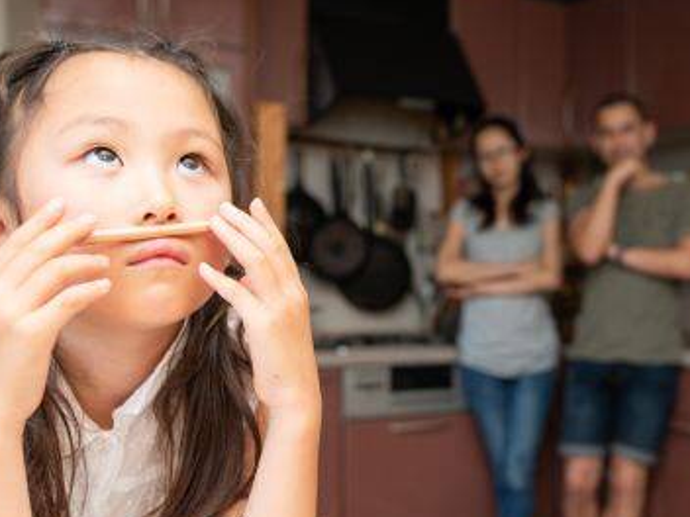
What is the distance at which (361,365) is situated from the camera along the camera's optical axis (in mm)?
3176

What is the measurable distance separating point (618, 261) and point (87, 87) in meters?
2.59

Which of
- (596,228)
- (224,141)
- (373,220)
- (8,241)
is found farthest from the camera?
(373,220)

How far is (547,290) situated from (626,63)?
129 centimetres

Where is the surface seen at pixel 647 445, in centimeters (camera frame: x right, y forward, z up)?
(100, 305, -62)

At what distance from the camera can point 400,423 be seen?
3.25 metres

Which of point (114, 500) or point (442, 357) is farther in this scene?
point (442, 357)

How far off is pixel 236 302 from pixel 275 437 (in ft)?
0.39

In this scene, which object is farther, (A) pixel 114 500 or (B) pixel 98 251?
(A) pixel 114 500

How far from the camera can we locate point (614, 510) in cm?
314

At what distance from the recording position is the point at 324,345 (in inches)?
143

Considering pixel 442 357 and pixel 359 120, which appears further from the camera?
pixel 359 120

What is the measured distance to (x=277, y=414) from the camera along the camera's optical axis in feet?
2.32

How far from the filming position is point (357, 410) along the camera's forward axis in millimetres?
3172

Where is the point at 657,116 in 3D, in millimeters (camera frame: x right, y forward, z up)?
(1250, 3780, 566)

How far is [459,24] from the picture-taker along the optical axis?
156 inches

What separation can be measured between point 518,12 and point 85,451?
3672mm

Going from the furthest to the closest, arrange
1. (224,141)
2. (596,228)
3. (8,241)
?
(596,228) > (224,141) > (8,241)

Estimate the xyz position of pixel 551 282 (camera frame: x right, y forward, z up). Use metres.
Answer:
(0.69, 3.12, -0.08)

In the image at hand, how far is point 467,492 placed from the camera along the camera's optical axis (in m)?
3.36

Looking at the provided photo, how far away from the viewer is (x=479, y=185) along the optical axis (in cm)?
394

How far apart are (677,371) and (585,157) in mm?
1483

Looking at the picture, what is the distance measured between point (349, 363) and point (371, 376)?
0.11 m
